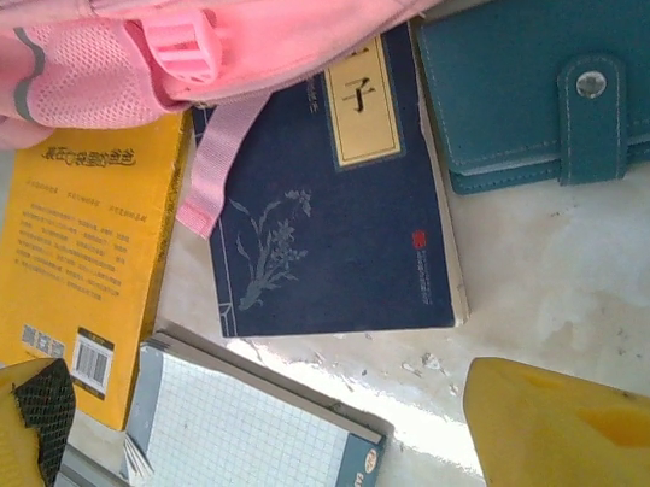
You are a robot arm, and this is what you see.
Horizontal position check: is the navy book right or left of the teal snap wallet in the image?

Left

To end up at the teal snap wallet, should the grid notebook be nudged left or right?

Right

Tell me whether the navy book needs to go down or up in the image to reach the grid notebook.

Down

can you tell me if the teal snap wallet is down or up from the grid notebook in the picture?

Up

